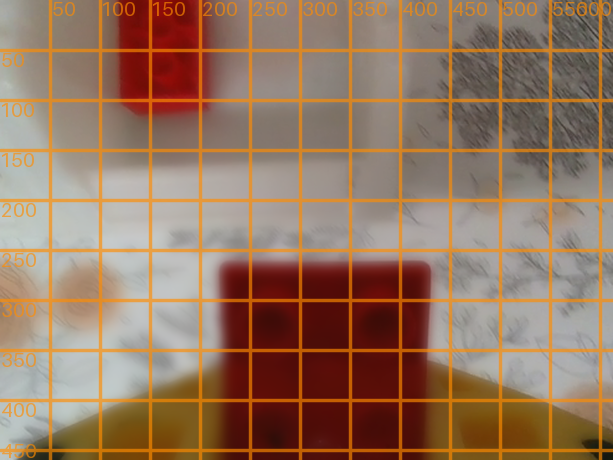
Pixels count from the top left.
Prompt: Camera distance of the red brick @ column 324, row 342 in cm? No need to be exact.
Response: 7 cm

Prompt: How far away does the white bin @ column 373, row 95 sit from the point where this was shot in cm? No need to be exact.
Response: 14 cm

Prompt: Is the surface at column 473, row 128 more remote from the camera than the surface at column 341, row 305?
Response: yes

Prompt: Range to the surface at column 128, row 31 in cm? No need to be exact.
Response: 19 cm

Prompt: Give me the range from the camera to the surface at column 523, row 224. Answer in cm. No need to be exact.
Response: 20 cm

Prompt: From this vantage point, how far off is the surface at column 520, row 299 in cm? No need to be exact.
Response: 20 cm

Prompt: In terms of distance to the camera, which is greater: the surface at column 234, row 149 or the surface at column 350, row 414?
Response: the surface at column 234, row 149

